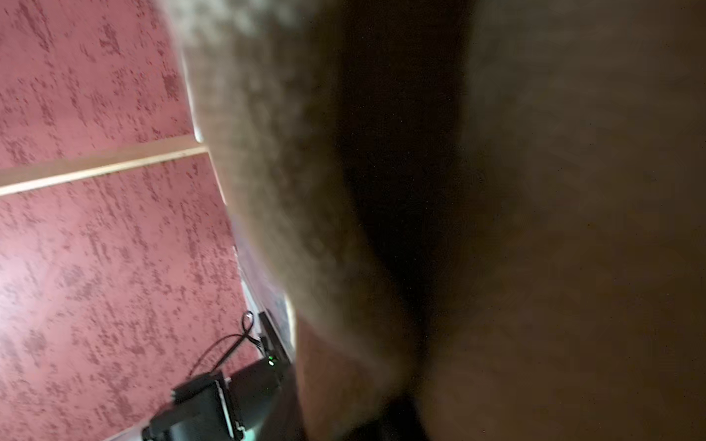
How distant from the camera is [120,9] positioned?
48.5 centimetres

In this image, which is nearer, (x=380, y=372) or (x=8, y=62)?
(x=380, y=372)

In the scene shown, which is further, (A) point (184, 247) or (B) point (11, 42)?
(A) point (184, 247)

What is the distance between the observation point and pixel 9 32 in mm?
430

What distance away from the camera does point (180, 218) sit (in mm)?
616

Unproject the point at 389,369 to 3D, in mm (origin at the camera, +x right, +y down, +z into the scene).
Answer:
(7, 26, 66)

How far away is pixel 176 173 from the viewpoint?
59.0 centimetres

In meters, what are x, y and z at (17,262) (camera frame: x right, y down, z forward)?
(-0.541, 0.063, 0.516)

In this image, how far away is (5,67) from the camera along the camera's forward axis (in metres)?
0.439

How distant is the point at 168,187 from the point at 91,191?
116 mm

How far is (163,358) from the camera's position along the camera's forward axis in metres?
0.687

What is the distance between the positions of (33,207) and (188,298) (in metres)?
0.293

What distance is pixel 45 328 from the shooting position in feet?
1.846

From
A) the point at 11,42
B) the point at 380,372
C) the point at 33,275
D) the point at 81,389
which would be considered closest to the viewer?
the point at 380,372

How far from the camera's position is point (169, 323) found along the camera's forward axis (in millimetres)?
671

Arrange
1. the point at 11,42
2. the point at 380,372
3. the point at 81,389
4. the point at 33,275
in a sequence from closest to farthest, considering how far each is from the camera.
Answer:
the point at 380,372
the point at 11,42
the point at 33,275
the point at 81,389

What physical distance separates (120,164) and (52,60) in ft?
0.672

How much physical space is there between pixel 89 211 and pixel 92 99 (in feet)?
0.574

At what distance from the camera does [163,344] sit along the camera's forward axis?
0.679m

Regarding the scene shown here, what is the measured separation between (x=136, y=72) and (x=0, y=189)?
0.806 feet

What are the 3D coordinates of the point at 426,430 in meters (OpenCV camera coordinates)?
(0.015, 0.040, 0.073)

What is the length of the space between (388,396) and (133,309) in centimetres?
71.5

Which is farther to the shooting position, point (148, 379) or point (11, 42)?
point (148, 379)
